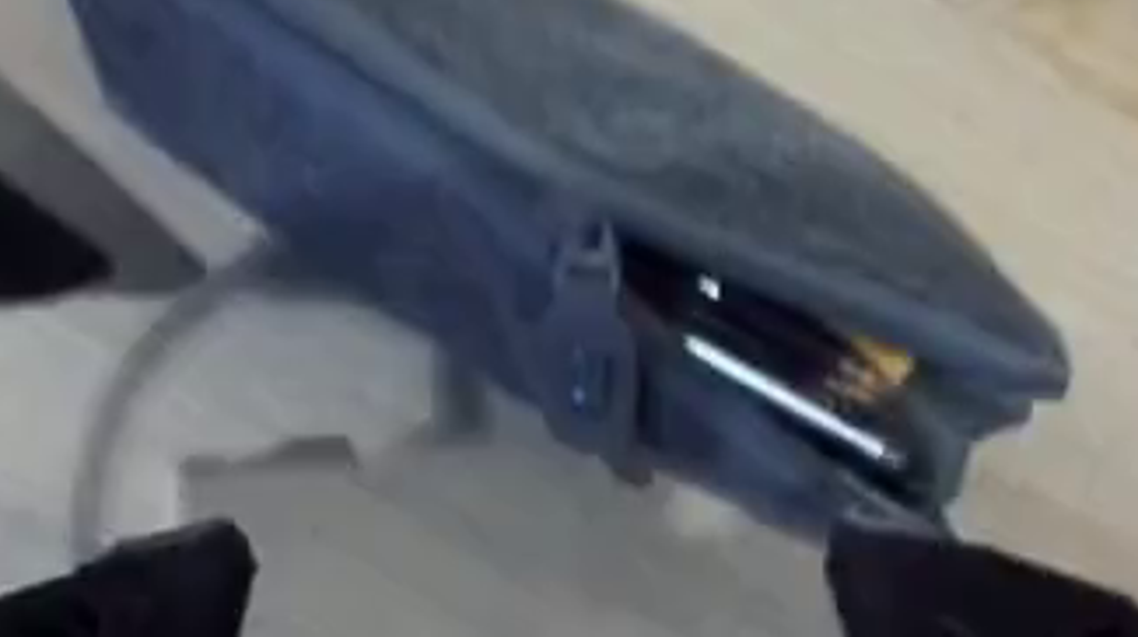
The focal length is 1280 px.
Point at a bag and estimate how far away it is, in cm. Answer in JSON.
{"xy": [484, 99], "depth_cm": 22.2}
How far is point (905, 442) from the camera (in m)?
0.298
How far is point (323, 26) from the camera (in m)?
0.216
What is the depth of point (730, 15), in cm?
31.5
